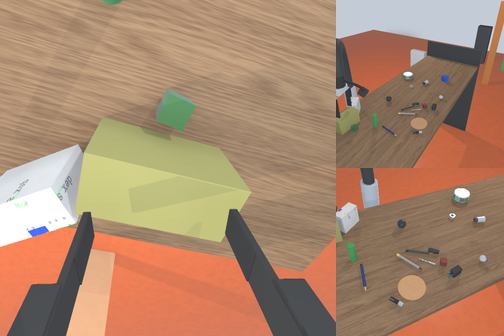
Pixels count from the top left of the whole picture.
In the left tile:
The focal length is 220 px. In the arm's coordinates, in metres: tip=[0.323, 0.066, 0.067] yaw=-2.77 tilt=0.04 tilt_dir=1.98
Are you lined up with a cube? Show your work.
Cube: pixel (175, 110)
Going straight down, the gripper lands at: (158, 208)
Error right in the image ≈ 0.018 m
Error up in the image ≈ 0.064 m
Image right, in the arm's axes = (cos(yaw), sin(yaw)) = (cos(-2.77), sin(-2.77)) = (-0.932, -0.363)
Image up, in the arm's axes = (-sin(yaw), cos(yaw)) = (0.363, -0.932)
Move = error right × image right + error up × image up = 0.018 × (-0.932, -0.363) + 0.064 × (0.363, -0.932) = (0.006, -0.066) m
New position = tip + move = (0.323, 0.066) + (0.006, -0.066) = (0.329, 0.000) m
Distance to move = √(0.006² + (-0.066)²) = 0.066 m
Lined up (within 0.02 m)? 0.066 ≥ 0.02, so no
